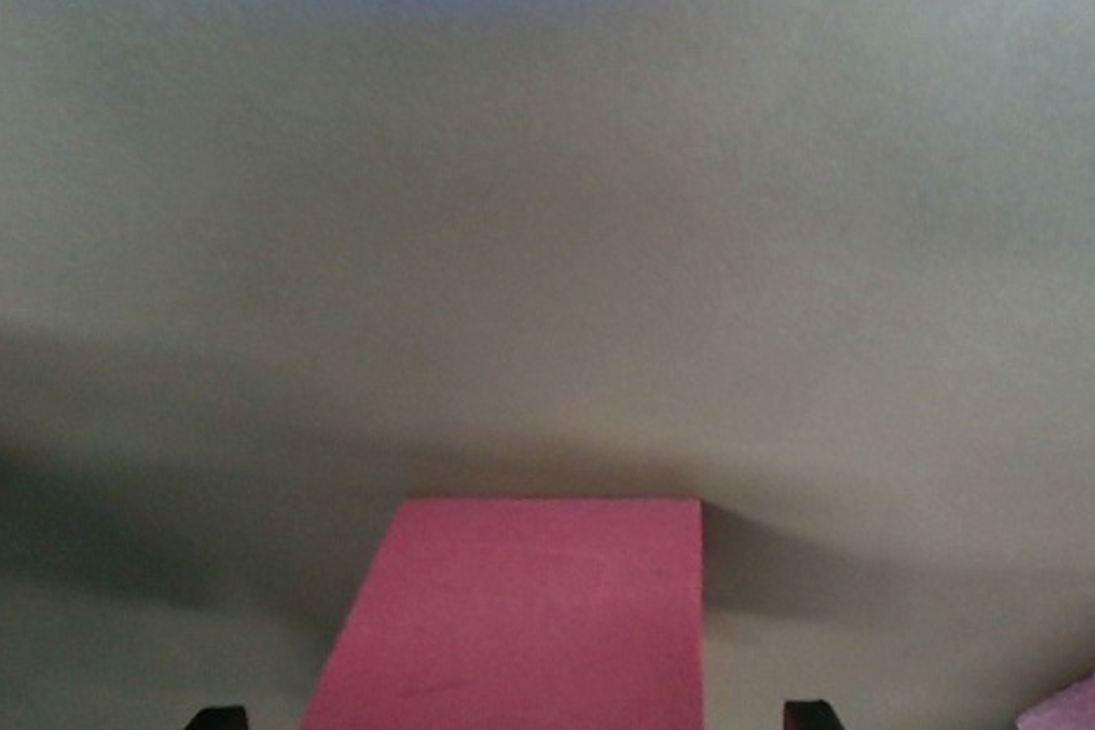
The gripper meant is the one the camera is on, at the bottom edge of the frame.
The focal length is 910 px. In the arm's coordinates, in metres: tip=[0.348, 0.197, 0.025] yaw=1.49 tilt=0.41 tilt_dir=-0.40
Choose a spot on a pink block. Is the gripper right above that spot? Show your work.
Pink block: at (504, 726)
Where the gripper would land: (519, 714)
Offset right in the picture ≈ 0.004 m
Offset up in the picture ≈ 0.028 m
Picture right, in the arm's axes = (cos(yaw), sin(yaw)) = (cos(1.49), sin(1.49)) = (0.081, 0.997)
Picture up, in the arm's axes = (-sin(yaw), cos(yaw)) = (-0.997, 0.081)
Move = offset right × picture right + offset up × picture up = 0.004 × (0.081, 0.997) + 0.028 × (-0.997, 0.081) = (-0.028, 0.006) m
New position = tip + move = (0.348, 0.197) + (-0.028, 0.006) = (0.320, 0.203) m
Length of the move = √((-0.028)² + 0.006²) = 0.029 m
Lined up (within 0.02 m)? 0.029 ≥ 0.02, so no
